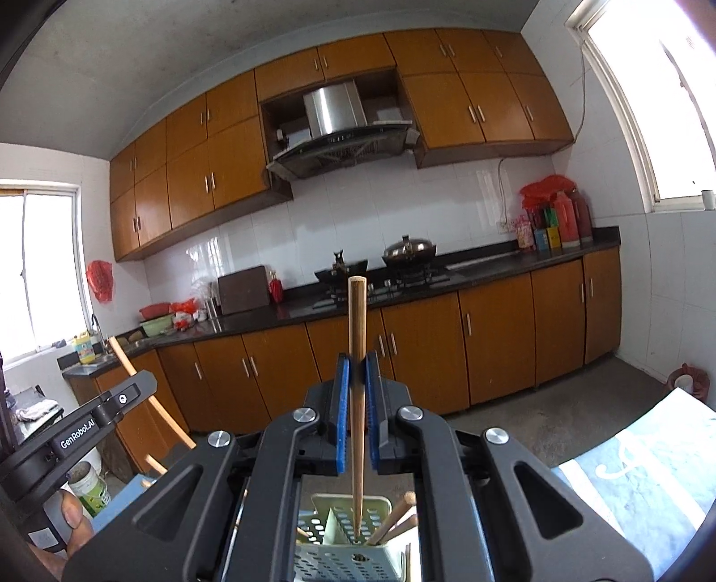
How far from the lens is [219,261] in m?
1.983

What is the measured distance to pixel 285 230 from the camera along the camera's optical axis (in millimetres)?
1892

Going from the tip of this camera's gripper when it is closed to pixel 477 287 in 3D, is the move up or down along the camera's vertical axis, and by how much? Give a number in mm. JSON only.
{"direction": "up", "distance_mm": 53}

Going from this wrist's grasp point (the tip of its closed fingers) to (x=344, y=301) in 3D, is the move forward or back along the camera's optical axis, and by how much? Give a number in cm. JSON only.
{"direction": "forward", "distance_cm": 130.2}

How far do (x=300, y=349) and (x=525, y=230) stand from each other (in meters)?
1.615

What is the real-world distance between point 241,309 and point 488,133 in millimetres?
2036

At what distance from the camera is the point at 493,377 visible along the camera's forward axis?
1.314m

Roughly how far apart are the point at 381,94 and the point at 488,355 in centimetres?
185.8

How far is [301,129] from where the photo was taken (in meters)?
1.756

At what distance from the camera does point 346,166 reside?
1753 mm

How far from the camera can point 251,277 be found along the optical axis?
190.6 cm

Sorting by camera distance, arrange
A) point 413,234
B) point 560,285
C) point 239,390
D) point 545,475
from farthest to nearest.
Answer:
point 413,234 → point 239,390 → point 560,285 → point 545,475

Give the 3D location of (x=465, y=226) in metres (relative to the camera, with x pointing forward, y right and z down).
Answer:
(1.761, 0.735, -0.440)

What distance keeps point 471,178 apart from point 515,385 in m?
1.379

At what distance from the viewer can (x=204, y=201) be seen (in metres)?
1.529

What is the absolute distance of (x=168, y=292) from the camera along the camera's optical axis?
208.2 cm

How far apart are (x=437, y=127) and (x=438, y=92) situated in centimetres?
26.5

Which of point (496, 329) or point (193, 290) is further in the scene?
point (193, 290)

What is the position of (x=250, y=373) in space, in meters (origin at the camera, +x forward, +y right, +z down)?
(1.435, -0.606, 0.463)

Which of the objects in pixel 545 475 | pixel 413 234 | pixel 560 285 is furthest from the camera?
pixel 413 234

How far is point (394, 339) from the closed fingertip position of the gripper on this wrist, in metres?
1.231

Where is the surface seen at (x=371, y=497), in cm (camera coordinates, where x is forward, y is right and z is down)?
(21.2, 1.3, 19.9)

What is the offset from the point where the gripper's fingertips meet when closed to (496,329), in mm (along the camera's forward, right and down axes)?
(1144, 701, 159)

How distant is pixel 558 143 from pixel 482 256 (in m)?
1.016

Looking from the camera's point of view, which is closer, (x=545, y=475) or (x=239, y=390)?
(x=545, y=475)

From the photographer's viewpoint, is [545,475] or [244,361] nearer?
[545,475]

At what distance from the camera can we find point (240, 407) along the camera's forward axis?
1489mm
